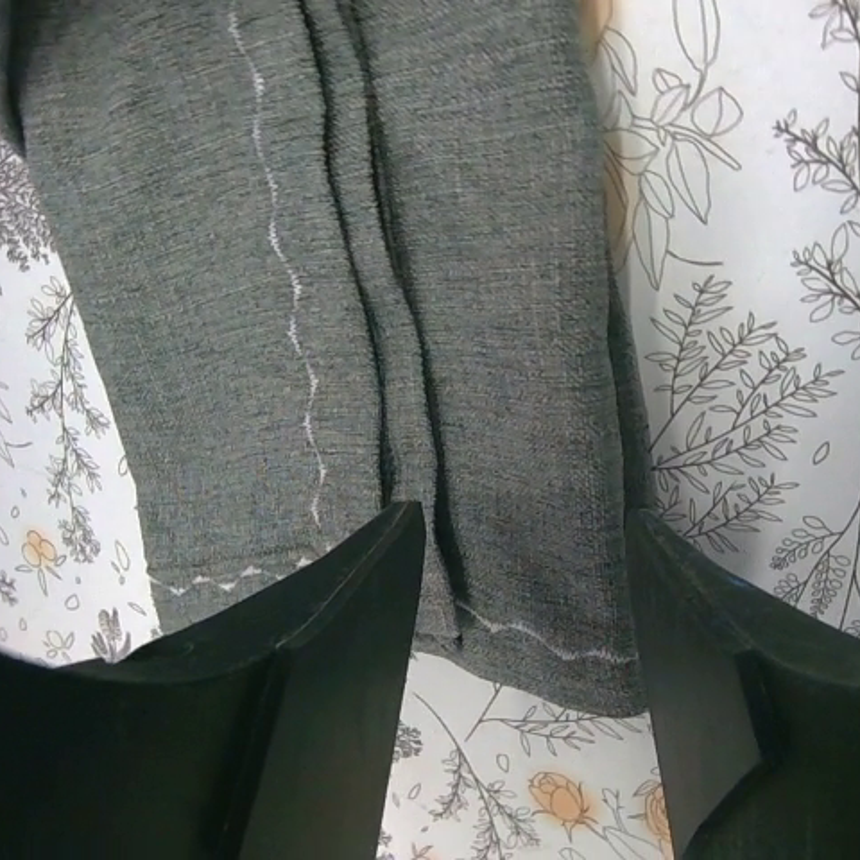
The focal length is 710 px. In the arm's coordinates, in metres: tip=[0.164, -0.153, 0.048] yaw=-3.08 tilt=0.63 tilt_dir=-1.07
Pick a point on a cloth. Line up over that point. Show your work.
Cloth: at (325, 206)
Spot straight below the gripper: (541, 496)
Offset right in the picture ≈ -0.052 m
Offset up in the picture ≈ 0.063 m
Picture right, in the arm's axes = (cos(yaw), sin(yaw)) = (cos(-3.08), sin(-3.08)) = (-0.998, -0.062)
Picture up, in the arm's axes = (-sin(yaw), cos(yaw)) = (0.062, -0.998)
Move = offset right * picture right + offset up * picture up = -0.052 * (-0.998, -0.062) + 0.063 * (0.062, -0.998) = (0.056, -0.060) m
New position = tip + move = (0.164, -0.153) + (0.056, -0.060) = (0.220, -0.213) m
Length of the move = sqrt(0.056^2 + (-0.060)^2) = 0.082 m
Lined up already (within 0.02 m)? 0.082 >= 0.02, so no
